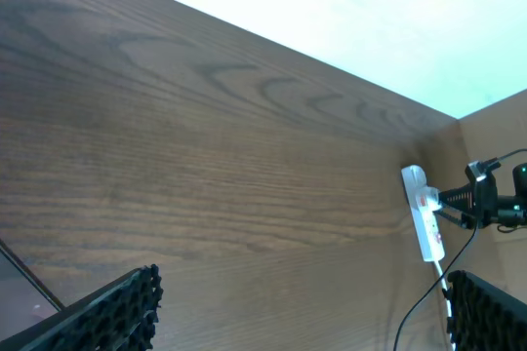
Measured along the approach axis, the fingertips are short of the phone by 4 in.
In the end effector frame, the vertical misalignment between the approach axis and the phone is 5 in down.
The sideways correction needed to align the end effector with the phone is 9 in to the left.
